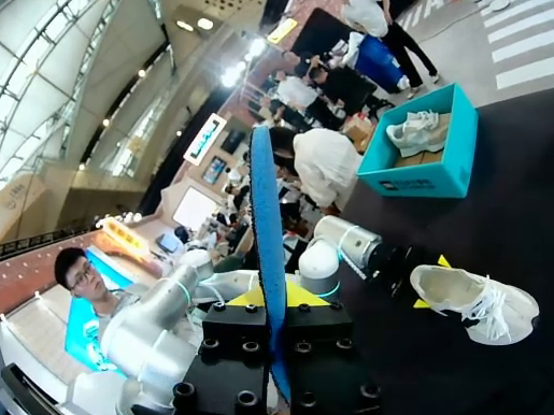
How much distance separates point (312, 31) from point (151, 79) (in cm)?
452.7

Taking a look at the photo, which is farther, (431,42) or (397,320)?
(431,42)

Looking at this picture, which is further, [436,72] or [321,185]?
[436,72]

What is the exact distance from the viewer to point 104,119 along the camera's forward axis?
423.9 cm

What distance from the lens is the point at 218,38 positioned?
496.4 centimetres

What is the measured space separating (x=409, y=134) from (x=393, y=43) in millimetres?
2062

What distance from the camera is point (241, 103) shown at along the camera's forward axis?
6081mm

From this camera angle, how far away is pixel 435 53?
1996 millimetres

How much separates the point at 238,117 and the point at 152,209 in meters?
4.102

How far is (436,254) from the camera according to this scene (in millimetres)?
445

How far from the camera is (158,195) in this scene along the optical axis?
22.028ft

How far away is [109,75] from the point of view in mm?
3531

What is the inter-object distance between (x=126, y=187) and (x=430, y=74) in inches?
307.46

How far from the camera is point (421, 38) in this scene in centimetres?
251.3

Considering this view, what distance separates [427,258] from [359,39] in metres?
3.061

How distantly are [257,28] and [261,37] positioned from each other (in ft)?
1.046

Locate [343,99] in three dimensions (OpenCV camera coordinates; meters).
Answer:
(0.873, -1.408, 2.633)

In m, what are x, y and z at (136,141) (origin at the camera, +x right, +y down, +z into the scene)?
(-4.302, -1.971, 5.728)

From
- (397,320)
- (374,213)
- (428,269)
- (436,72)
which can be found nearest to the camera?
(428,269)

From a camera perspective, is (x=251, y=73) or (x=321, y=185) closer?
(x=321, y=185)

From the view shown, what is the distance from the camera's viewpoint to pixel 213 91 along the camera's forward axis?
19.116 feet

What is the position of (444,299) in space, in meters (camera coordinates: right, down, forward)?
(0.302, 0.170, 0.302)

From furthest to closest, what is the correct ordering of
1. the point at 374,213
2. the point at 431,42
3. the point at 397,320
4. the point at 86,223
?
1. the point at 86,223
2. the point at 431,42
3. the point at 374,213
4. the point at 397,320
